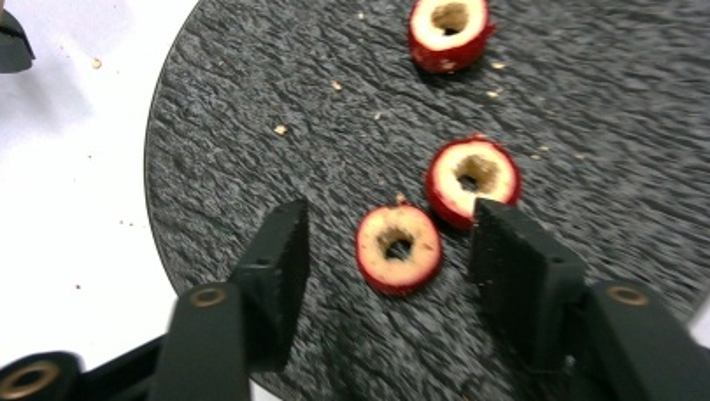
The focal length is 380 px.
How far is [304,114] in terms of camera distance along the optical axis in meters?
0.156

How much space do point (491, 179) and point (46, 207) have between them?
8.04 inches

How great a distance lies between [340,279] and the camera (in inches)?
5.45

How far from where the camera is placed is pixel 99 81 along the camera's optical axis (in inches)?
7.66

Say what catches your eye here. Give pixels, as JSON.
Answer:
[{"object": "cored red ring", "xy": [397, 247]}]

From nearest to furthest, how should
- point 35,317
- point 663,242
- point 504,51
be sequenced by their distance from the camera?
point 663,242
point 504,51
point 35,317

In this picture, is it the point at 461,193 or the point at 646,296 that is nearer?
the point at 646,296

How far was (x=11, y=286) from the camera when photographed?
0.179 m

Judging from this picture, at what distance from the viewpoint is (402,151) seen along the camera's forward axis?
14.6 centimetres

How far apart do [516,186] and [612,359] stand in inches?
2.80

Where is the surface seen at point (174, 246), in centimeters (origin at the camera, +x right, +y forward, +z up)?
(-6.8, 14.3, -1.7)

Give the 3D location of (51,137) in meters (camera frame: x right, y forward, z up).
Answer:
(-0.154, 0.193, 0.032)

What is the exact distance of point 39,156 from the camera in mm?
192

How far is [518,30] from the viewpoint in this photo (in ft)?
0.470

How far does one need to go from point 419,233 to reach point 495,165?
3.2 cm

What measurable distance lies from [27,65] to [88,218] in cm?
6.8

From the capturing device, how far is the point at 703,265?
109 mm

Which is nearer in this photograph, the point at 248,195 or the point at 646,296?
the point at 646,296
